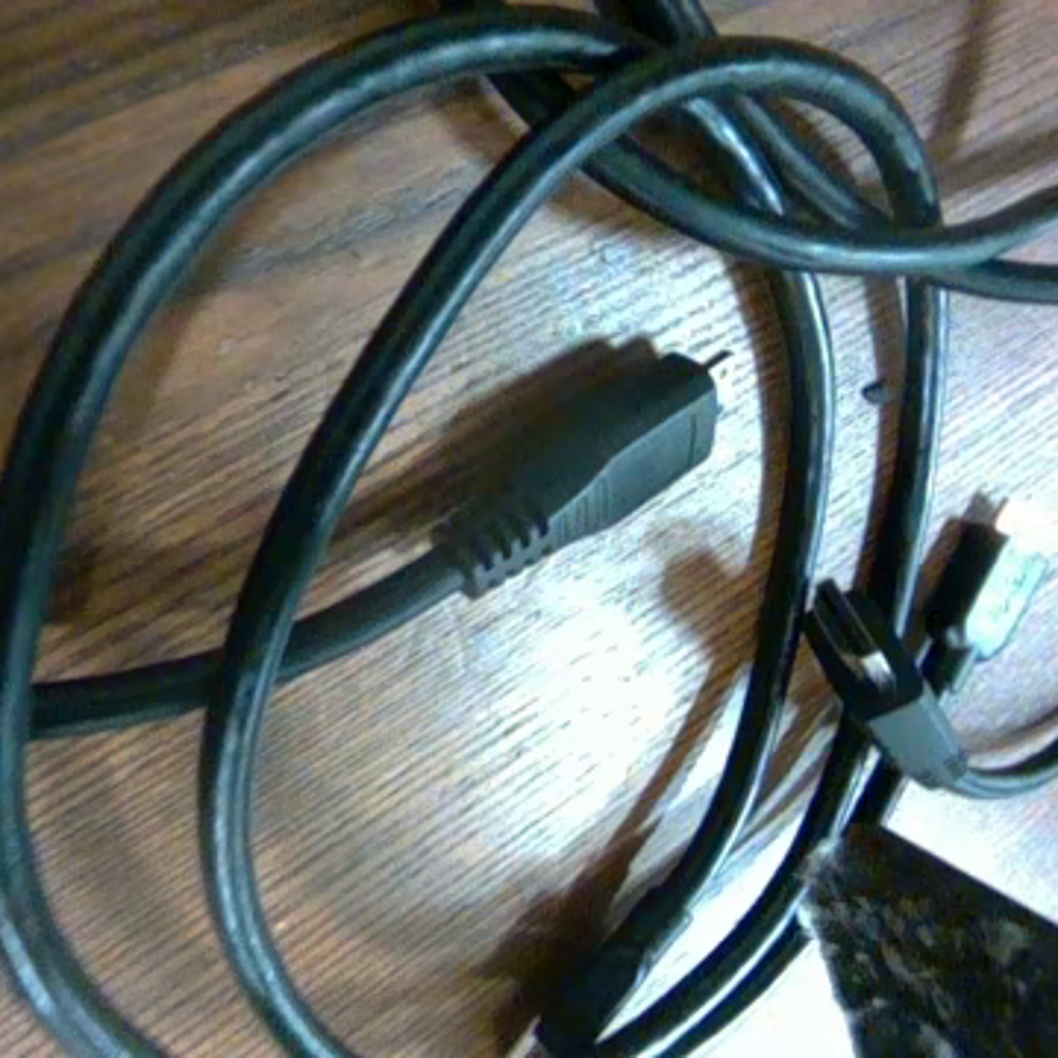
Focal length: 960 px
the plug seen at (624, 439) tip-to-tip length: 40mm
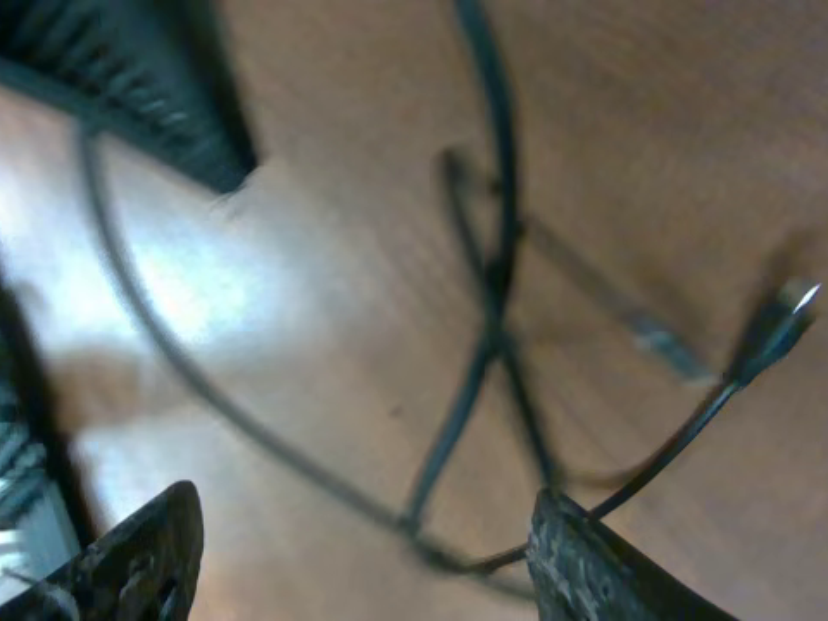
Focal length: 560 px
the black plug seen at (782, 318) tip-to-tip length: 56mm
